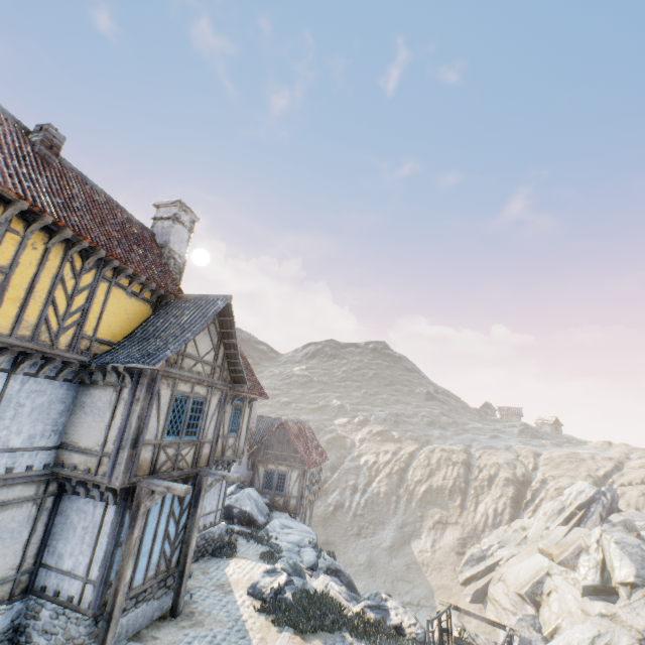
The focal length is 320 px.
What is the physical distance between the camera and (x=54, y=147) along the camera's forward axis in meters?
9.27

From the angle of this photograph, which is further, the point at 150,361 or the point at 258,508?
the point at 258,508

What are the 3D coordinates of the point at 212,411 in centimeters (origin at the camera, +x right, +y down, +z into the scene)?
(-402, 325, 1174)

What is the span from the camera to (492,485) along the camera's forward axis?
1839 inches

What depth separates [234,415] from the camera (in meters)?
15.3

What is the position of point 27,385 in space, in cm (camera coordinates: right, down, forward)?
(-741, 158, 810)

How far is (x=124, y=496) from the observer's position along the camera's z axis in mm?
8555

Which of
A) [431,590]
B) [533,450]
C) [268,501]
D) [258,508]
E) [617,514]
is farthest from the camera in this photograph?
[533,450]

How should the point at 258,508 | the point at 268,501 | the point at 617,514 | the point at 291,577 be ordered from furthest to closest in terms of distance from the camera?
the point at 617,514
the point at 268,501
the point at 258,508
the point at 291,577

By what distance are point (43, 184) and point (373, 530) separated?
46.2 metres

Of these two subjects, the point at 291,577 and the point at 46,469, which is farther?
the point at 291,577

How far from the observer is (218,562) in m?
13.6

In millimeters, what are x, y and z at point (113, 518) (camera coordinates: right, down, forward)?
(-5481, 5138, 8453)

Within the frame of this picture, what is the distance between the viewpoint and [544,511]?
1389 inches

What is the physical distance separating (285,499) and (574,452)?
5958 centimetres

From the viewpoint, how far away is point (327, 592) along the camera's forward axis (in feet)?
37.3

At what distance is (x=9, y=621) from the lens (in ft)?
25.5

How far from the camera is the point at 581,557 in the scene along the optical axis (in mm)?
25547

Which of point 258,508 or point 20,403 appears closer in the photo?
point 20,403

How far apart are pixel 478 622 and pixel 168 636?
30458 mm

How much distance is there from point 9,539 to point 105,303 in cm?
619

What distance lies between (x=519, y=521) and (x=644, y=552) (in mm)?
16565

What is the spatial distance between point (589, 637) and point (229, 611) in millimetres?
24710
